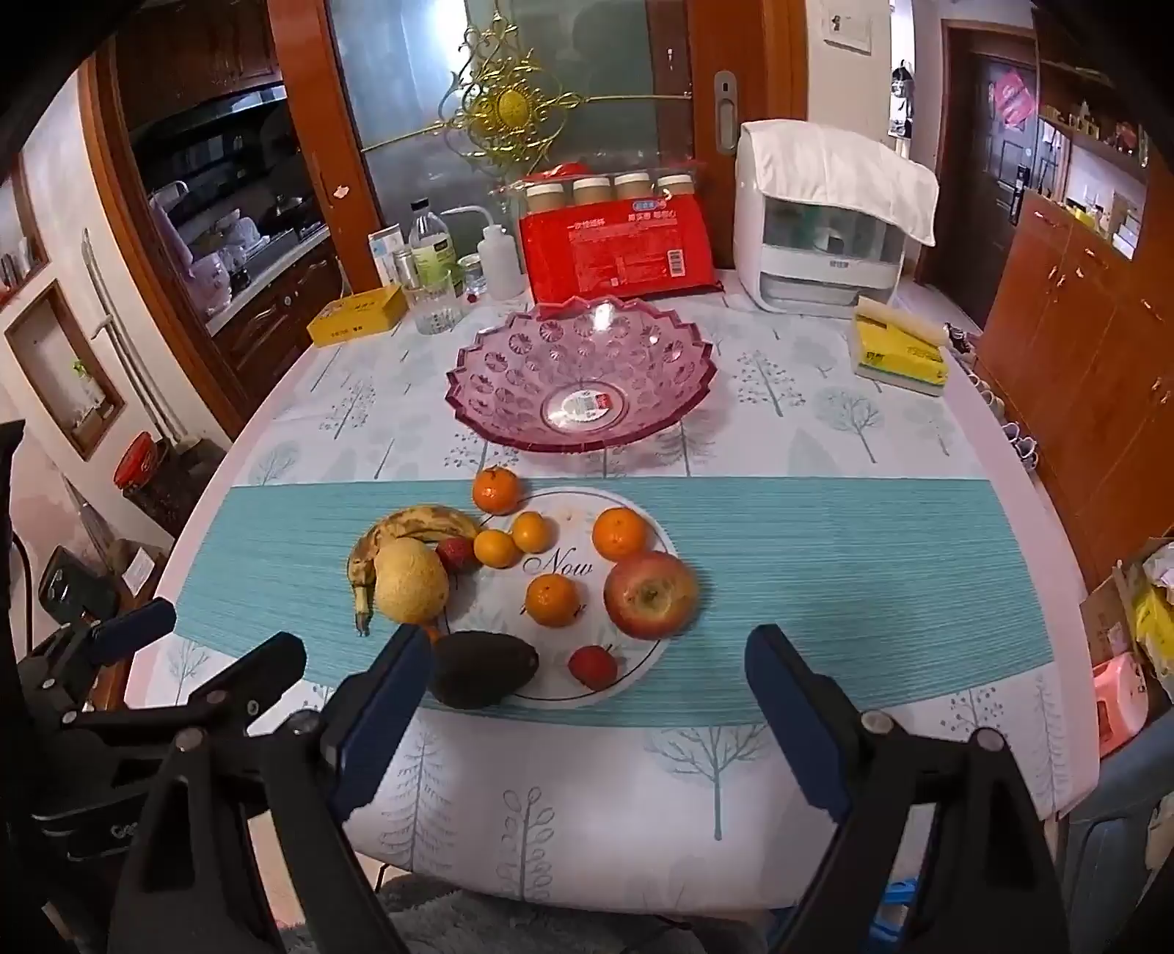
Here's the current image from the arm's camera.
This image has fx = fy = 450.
**Of two statements, 'the yellow box seen at (368, 312) is left of the centre' and 'the yellow box seen at (368, 312) is right of the centre', which is true, the first or the second?**
The first.

**Taking x to grow rightward, would the offset dx = x_centre - x_object for the yellow box seen at (368, 312) be negative or positive?**
Positive.

